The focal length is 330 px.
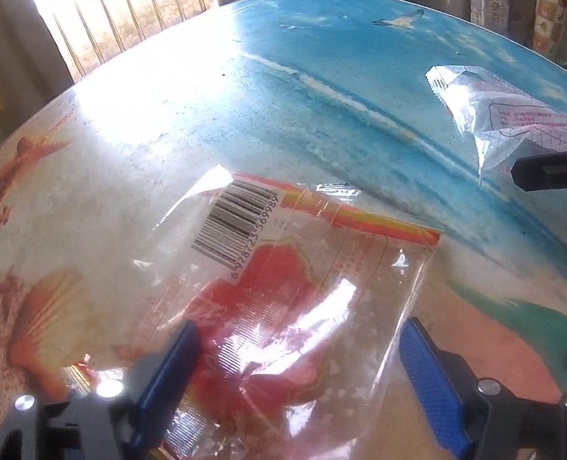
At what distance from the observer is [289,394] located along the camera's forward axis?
0.111m

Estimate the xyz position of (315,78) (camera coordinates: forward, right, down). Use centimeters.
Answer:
(23.3, 2.4, -11.8)

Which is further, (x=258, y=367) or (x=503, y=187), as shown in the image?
(x=503, y=187)

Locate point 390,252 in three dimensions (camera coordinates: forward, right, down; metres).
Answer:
(0.139, 0.048, 0.010)

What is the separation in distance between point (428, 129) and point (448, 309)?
0.387 feet

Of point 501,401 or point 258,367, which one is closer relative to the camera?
point 501,401

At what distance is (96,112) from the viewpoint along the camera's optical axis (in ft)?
0.907

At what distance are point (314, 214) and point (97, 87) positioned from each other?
33.7cm

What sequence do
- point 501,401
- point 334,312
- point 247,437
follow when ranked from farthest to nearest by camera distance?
point 334,312 > point 247,437 > point 501,401

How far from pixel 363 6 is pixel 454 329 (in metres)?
0.402

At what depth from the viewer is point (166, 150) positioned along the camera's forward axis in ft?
0.685

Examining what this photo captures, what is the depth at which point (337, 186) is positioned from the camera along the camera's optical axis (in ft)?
0.544

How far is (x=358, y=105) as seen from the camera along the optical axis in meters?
0.205

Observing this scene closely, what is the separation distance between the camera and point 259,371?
0.118 meters

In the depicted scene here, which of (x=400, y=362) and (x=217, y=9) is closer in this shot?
(x=400, y=362)

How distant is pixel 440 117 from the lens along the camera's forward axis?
0.619 ft

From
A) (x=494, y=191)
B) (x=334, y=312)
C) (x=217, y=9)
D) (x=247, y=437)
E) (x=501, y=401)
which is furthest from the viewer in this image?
(x=217, y=9)

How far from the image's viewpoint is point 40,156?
0.846 ft

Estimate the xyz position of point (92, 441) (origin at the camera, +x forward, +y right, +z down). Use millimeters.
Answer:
(50, -42, 45)

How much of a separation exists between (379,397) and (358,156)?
12.6 cm

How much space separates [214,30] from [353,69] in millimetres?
218

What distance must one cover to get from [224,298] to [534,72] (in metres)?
0.337

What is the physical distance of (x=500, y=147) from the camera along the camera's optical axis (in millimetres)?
118
